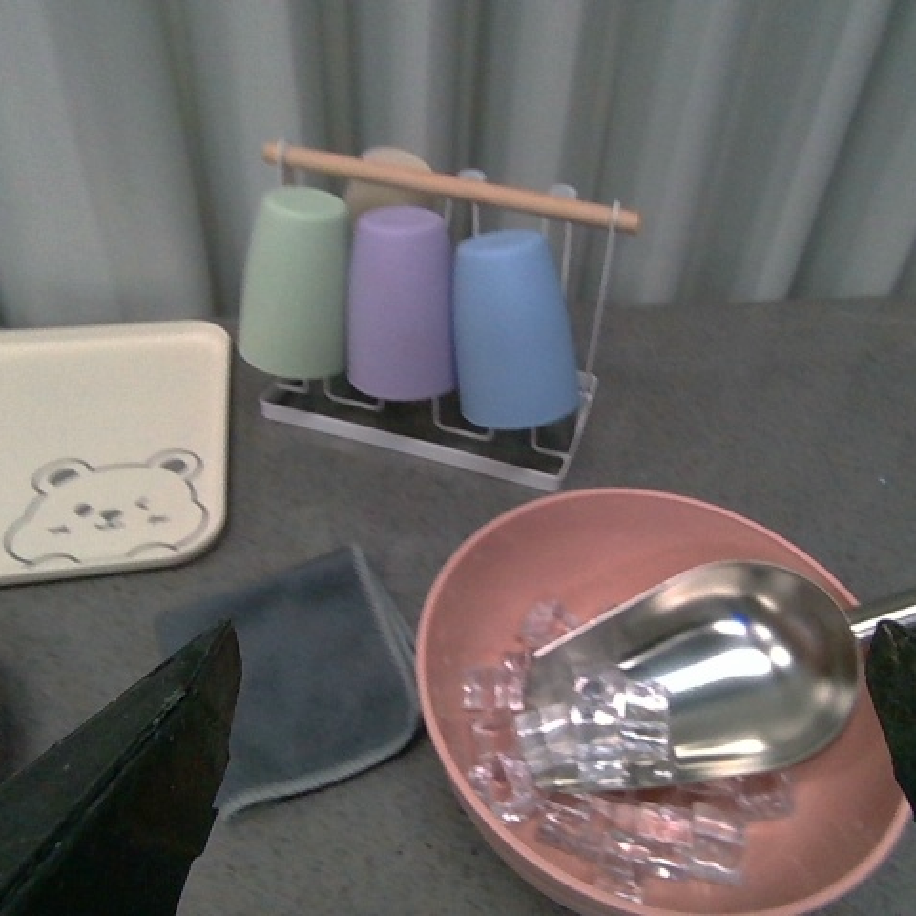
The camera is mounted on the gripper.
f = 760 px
What is the projected distance from the fingertips to the pink bowl at 495,575 along the approach direction? Give it in mm. A rough figure will do.
220 millimeters
What translation, sideways and vertical only, points the jaws at the metal scoop at 724,661? Give it in mm. A rough figure will do.
102 millimeters to the right, then 175 millimeters down
Give me the range from the camera to the metal scoop at 724,661. Give it in mm. A rough figure will do.
339 millimeters
